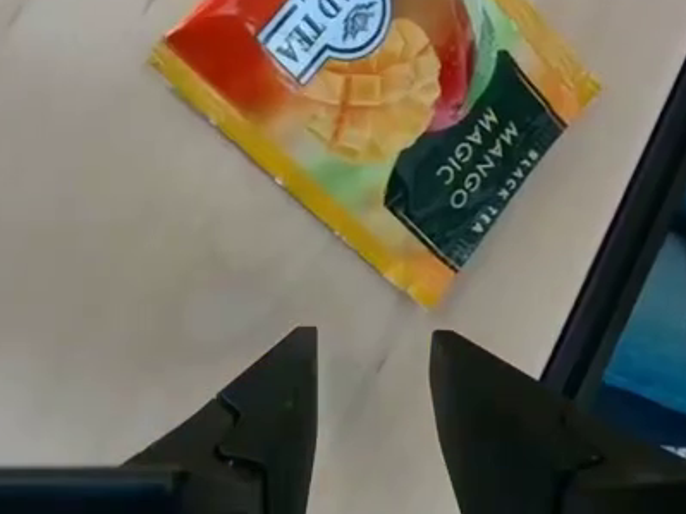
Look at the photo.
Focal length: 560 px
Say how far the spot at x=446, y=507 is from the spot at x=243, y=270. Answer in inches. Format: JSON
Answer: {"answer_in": 3.2}
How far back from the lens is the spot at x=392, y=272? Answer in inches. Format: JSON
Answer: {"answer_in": 4.7}
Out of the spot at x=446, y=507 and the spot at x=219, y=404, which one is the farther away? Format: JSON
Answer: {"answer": "spot at x=446, y=507"}
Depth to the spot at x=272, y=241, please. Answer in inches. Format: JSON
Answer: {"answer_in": 4.3}
